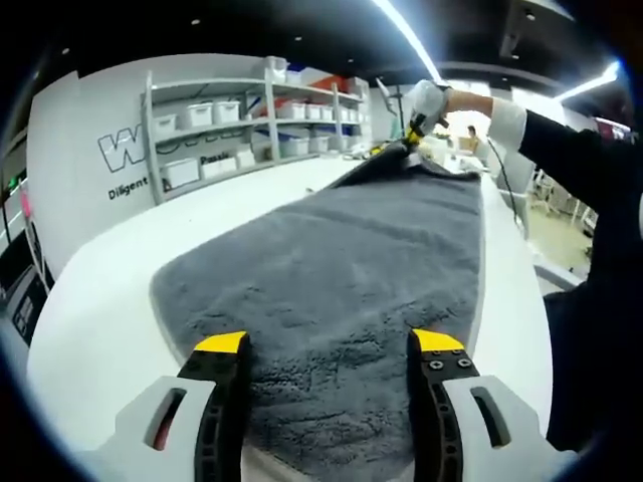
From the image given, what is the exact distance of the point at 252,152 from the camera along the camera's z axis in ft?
9.299

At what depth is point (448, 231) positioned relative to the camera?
221 millimetres

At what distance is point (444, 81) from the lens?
390.7 cm

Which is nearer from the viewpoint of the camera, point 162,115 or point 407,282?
point 407,282

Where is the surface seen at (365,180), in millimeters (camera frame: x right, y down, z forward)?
(91, -138, 470)

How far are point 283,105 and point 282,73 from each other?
545mm

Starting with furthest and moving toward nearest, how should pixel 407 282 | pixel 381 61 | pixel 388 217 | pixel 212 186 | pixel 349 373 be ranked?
pixel 381 61 > pixel 212 186 > pixel 388 217 > pixel 407 282 > pixel 349 373

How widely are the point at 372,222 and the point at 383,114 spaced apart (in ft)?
20.616

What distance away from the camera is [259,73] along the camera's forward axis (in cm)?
214.6

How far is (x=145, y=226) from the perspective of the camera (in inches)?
17.97

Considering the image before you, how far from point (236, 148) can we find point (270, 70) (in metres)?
1.183

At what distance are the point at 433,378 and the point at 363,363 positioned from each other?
4.3cm

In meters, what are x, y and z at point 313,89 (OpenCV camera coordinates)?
(-0.184, -2.440, 2.831)

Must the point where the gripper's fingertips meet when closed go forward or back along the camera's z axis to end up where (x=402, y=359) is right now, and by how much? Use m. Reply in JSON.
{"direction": "back", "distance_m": 0.031}

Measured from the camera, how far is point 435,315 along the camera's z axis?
0.393ft

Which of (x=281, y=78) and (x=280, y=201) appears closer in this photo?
(x=280, y=201)

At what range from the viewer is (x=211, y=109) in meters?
1.728

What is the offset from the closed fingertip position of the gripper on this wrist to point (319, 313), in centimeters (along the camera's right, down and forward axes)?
(-0.1, -0.2, 1.2)

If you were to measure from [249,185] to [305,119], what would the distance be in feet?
8.756

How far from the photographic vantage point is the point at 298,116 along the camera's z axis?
109.19 inches

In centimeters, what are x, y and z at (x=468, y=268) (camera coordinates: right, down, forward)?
(12.7, 2.5, 15.8)

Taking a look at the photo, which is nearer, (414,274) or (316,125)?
(414,274)

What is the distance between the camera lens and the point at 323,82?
3722 millimetres

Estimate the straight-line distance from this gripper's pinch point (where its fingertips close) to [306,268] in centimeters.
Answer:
6.8

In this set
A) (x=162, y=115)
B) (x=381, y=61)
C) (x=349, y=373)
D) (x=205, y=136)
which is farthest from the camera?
(x=381, y=61)

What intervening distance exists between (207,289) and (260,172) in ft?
3.358

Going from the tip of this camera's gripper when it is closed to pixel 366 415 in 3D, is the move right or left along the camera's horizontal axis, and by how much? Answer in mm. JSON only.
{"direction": "right", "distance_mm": 21}
